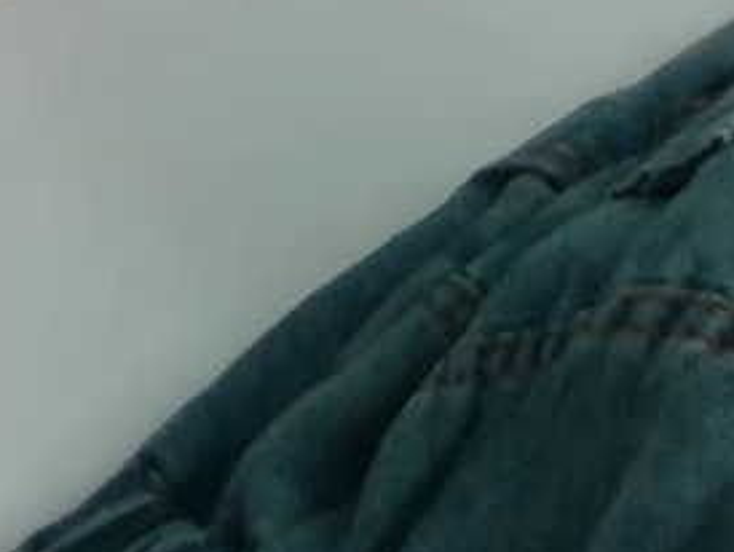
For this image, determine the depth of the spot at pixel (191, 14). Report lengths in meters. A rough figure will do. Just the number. 0.33
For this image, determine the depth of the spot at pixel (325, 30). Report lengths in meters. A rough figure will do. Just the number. 0.33
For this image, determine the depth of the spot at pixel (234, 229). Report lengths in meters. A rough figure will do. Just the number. 0.29
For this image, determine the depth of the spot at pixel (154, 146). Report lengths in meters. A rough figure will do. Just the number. 0.31
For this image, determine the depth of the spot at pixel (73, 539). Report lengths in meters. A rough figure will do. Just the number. 0.25
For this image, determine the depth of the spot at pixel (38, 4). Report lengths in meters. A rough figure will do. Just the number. 0.33
